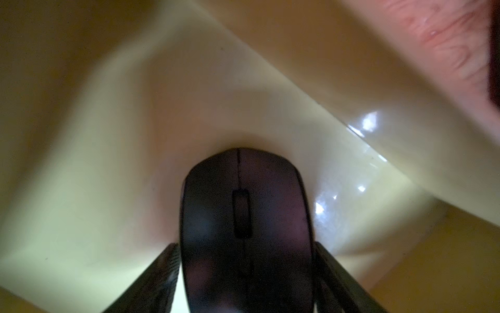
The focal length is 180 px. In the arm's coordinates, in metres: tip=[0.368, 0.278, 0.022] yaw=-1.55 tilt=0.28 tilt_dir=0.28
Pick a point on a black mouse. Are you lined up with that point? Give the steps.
Black mouse: pixel (247, 247)
Where the gripper would land: (246, 253)
Gap right in the image ≈ 0.001 m
Gap up in the image ≈ 0.016 m
Image right, in the arm's axes = (cos(yaw), sin(yaw)) = (cos(-1.55), sin(-1.55)) = (0.021, -1.000)
Image up, in the arm's axes = (-sin(yaw), cos(yaw)) = (1.000, 0.021)
Move = gap right × image right + gap up × image up = 0.001 × (0.021, -1.000) + 0.016 × (1.000, 0.021) = (0.016, -0.001) m
Goal = tip + move = (0.368, 0.278) + (0.016, -0.001) = (0.384, 0.277) m
Length of the move = √(0.016² + (-0.001)²) = 0.016 m
Lined up (within 0.02 m)? 0.016 < 0.02, so yes
